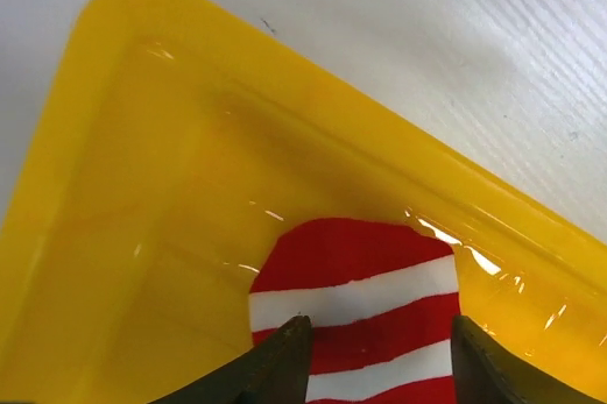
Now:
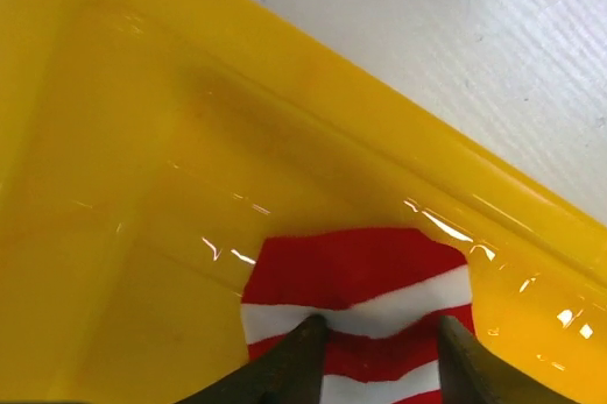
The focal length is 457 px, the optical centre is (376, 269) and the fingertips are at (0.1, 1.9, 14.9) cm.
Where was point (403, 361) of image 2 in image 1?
[397, 347]
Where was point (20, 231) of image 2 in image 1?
[69, 228]
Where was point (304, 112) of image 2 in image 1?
[311, 127]
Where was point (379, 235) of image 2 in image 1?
[375, 234]
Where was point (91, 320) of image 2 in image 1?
[119, 313]
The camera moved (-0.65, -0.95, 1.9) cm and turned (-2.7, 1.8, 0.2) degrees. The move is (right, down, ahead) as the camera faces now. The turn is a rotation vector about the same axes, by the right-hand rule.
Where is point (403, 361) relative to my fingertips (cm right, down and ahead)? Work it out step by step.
Same point in image 1: (397, 347)
Lens distortion: small
Corrected for the turn = (397, 347) rotated by (2.7, -1.8, -0.2) degrees = (383, 325)
Shift in y = 325 − 361 = -36 px
Pixels from centre = 325 − 269 = 56 px
Depth = (focal length × move down − pixels from centre × move ahead) / shift = (457 × (-0.95) − 56 × 1.9) / (-36) = (-434.15 − 106.4) / (-36) = -540.55 / (-36) = 15.0 cm
Right of the camera = (x − centre x) × depth / focal length = (403 − 376) × 15.0 / 457 = 0.9 cm
Down from the camera = (y − centre y) × depth / focal length = (361 − 269) × 15.0 / 457 = 3.0 cm
From the fingertips = (right, down, depth) − fingertips = (0.9, 3.0, 15.0) − (0.1, 1.9, 14.9) = (0.8, 1.1, 0.1) cm
Between the fingers? yes
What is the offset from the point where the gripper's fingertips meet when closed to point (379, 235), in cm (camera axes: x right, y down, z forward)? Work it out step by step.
Same point in image 1: (375, 234)
Lens distortion: small
Corrected for the turn = (375, 234) rotated by (2.7, -1.8, -0.2) degrees = (360, 212)
Shift in y = 212 − 235 = -23 px
Pixels from centre = 212 − 269 = -57 px
Depth = (focal length × move down − pixels from centre × move ahead) / shift = (457 × (-0.95) − (-57) × 1.9) / (-23) = (-434.15 − (-108.3)) / (-23) = -325.85 / (-23) = 14.2 cm
Right of the camera = (x − centre x) × depth / focal length = (379 − 376) × 14.2 / 457 = 0.1 cm
Down from the camera = (y − centre y) × depth / focal length = (235 − 269) × 14.2 / 457 = -1.1 cm
From the fingertips = (right, down, depth) − fingertips = (0.1, -1.1, 14.2) − (0.1, 1.9, 14.9) = (0.0, -3.0, -0.7) cm
Between the fingers? no
